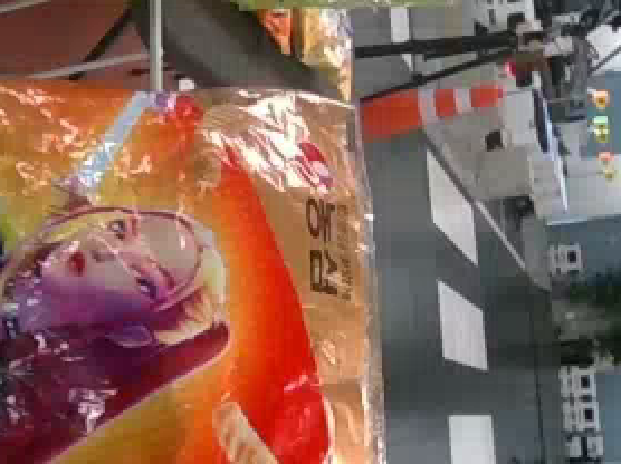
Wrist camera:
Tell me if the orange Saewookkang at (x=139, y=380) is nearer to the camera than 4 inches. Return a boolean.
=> false
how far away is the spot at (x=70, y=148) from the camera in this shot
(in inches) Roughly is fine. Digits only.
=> 8
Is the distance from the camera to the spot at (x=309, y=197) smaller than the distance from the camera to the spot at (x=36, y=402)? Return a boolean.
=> false
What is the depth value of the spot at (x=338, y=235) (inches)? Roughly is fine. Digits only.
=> 9
